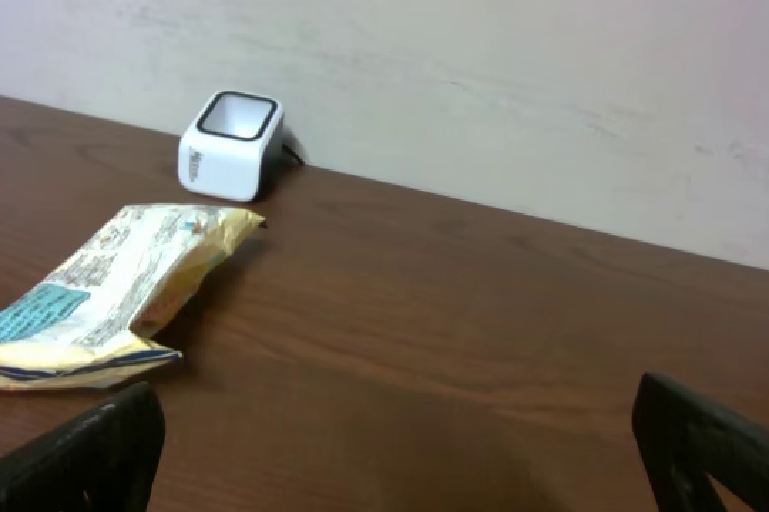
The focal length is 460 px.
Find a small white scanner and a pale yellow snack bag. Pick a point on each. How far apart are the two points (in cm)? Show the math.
Small white scanner: at (231, 141), depth ≈ 48.3 cm
Pale yellow snack bag: at (67, 340), depth ≈ 24.8 cm
Offset across the image ≈ 16.5 cm
Depth offset = 48.3 - 24.8 = 23.5 cm
Distance = sqrt(offset across the image^2 + depth offset^2) = sqrt(16.5^2 + 23.5^2) = 28.7 cm
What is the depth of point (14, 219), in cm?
40.8
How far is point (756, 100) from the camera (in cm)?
51.4
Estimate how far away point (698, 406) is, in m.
0.08
